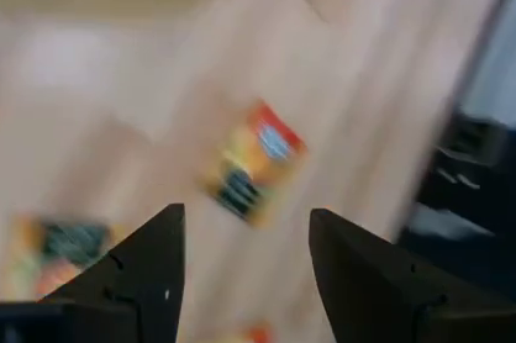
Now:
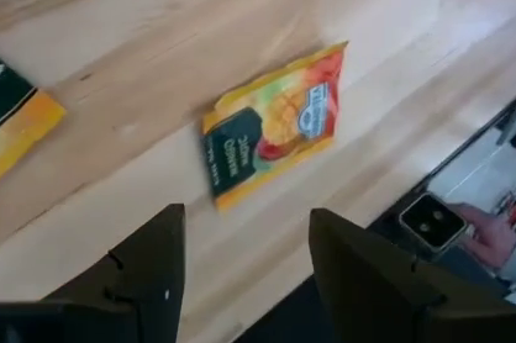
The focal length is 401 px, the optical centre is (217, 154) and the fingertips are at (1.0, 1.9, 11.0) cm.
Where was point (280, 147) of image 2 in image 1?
[269, 174]
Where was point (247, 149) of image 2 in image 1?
[246, 188]
